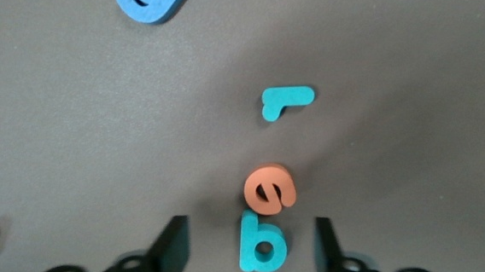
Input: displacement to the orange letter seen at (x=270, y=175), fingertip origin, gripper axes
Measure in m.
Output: It needs 0.008 meters to the right, 0.028 meters up and 0.005 meters forward.
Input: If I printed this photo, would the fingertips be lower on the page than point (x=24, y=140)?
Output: Yes.
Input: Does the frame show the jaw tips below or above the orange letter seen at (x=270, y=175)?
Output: The jaw tips appear below the orange letter seen at (x=270, y=175) in the frame.
